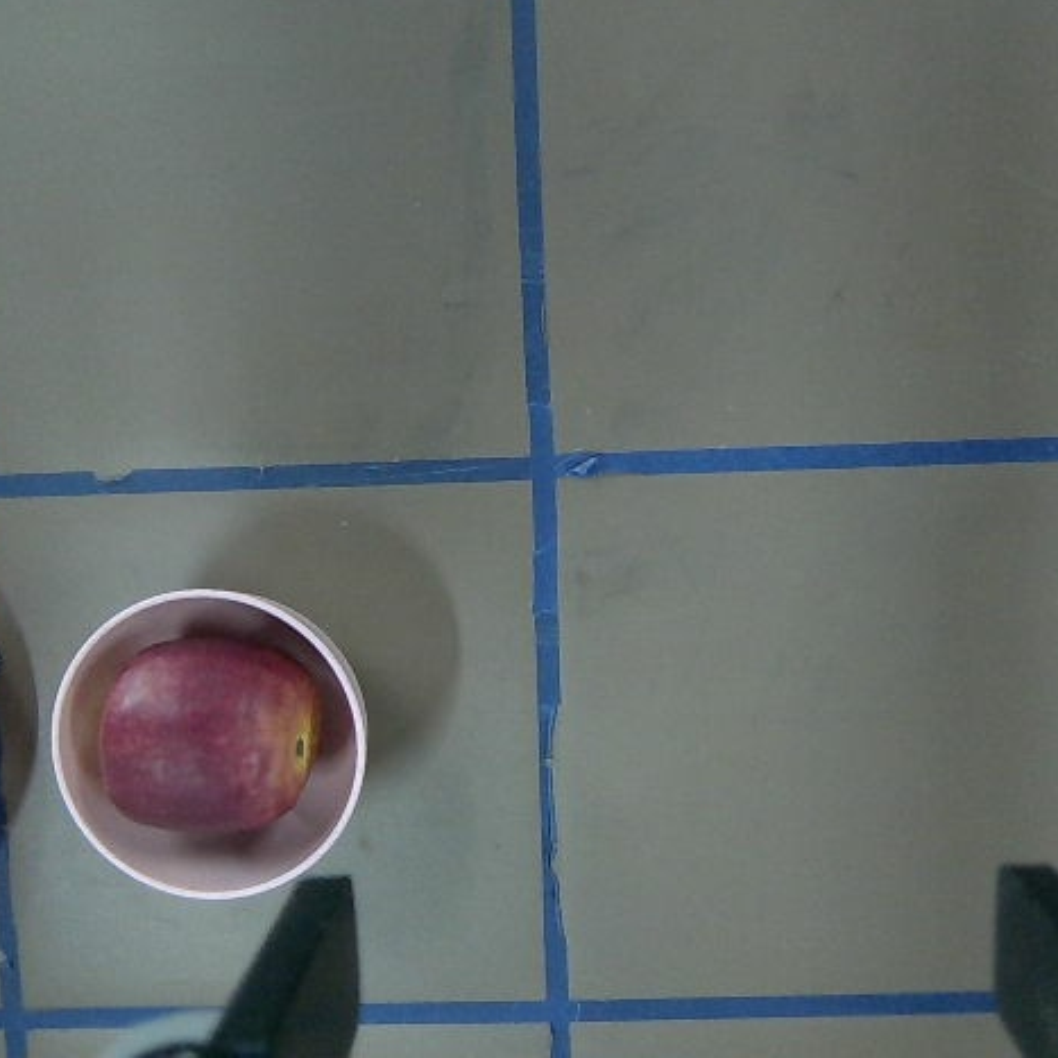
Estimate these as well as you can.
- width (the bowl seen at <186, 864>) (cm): 12
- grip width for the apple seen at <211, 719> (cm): 8
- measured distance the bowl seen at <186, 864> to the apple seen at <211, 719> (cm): 7
